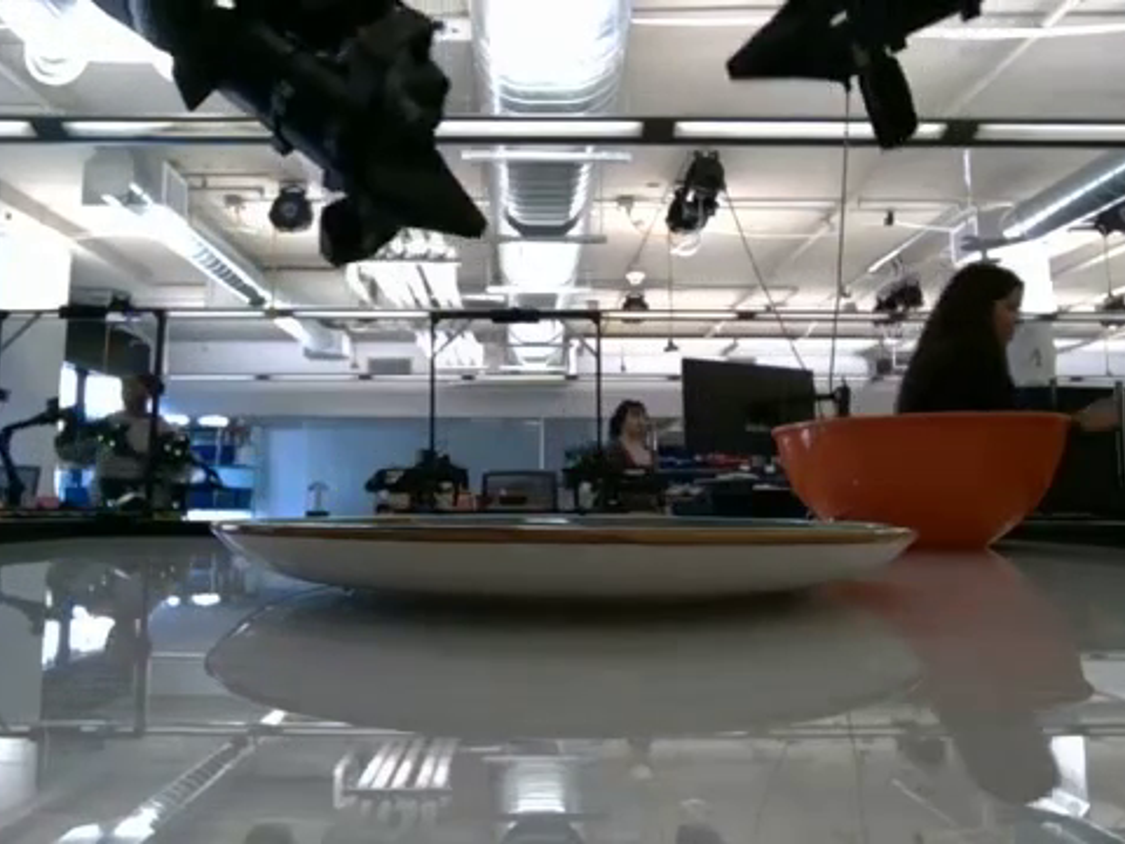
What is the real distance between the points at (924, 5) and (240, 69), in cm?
41.5
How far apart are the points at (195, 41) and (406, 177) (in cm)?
16.0
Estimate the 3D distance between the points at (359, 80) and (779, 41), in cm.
26.6
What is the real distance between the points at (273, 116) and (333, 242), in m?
0.090
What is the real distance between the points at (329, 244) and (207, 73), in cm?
12.8
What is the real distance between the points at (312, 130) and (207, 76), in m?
0.085
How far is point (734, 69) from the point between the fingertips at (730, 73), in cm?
1.1
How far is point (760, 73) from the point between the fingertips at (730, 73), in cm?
2.3
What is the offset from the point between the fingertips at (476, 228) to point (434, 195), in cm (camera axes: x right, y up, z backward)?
-2.5, 1.7, 1.5
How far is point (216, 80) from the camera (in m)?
0.487
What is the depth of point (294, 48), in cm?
47.9
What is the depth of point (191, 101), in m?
0.499
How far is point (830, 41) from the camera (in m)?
0.496
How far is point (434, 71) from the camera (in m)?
0.512
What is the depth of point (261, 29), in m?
0.478
